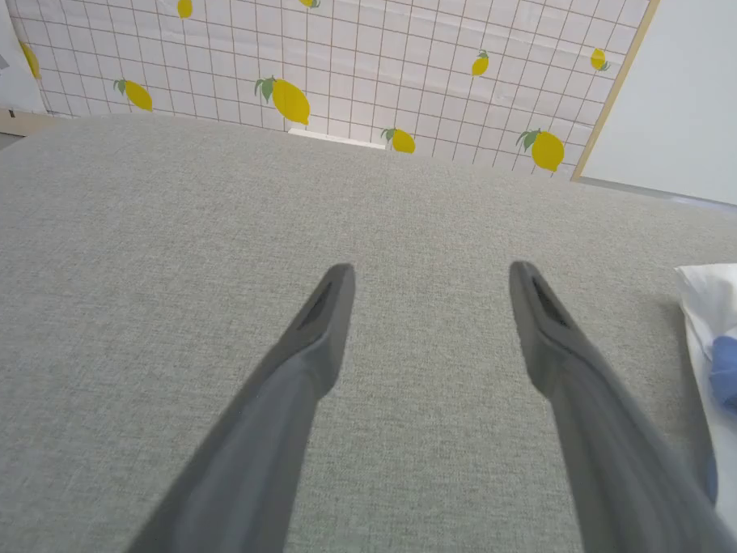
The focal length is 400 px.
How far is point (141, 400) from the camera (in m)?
0.176
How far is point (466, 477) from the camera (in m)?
0.174
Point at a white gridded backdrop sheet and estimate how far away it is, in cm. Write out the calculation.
Pixel: (385, 51)
Opposite edges: (41, 72), (617, 72)
Span in pixels = 617 - 41 = 576 px
True span ≈ 125.8 cm
Distance from the camera = focal length · true span / span in pixels = 400 · 125.8 / 576 = 87.4 cm
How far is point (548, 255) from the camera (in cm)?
30.5
